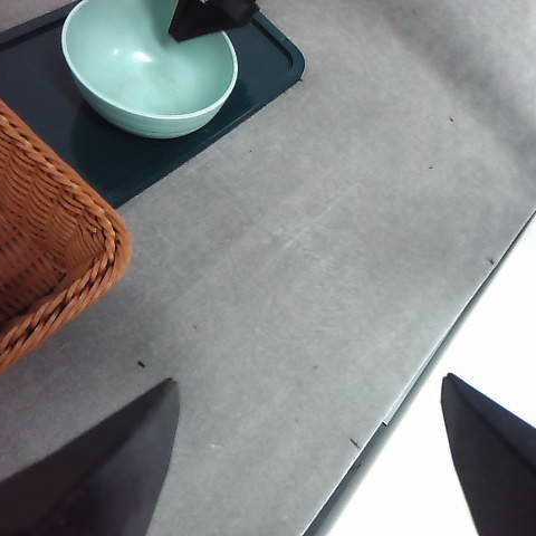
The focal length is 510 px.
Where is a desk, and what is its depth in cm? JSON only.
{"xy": [316, 247], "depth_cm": 41.8}
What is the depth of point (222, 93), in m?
0.39
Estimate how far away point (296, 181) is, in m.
0.44
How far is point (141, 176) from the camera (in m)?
0.39
